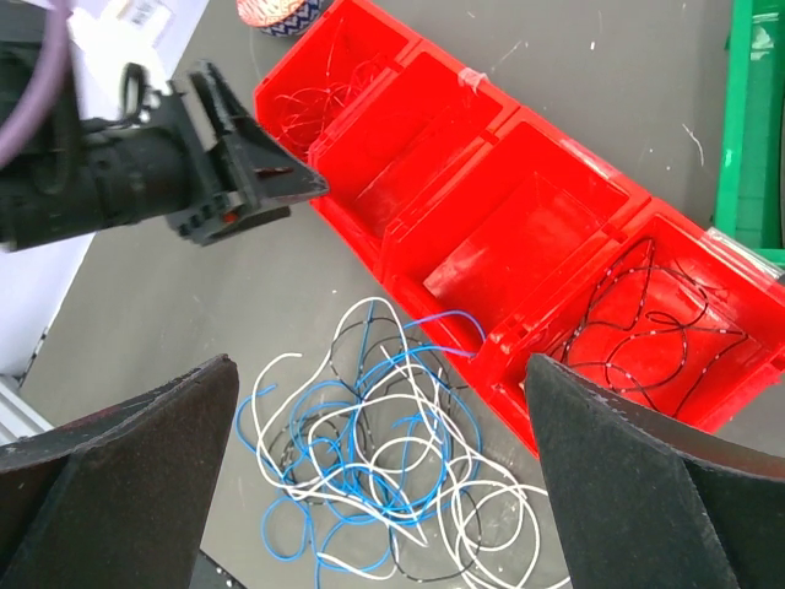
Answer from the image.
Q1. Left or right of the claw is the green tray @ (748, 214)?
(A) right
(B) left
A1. A

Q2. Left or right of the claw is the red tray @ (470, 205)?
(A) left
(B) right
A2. B

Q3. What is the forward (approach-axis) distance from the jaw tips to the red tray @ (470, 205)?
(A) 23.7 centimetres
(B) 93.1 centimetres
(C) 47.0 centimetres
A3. A

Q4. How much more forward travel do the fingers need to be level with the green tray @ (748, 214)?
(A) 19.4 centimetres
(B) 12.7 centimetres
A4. A

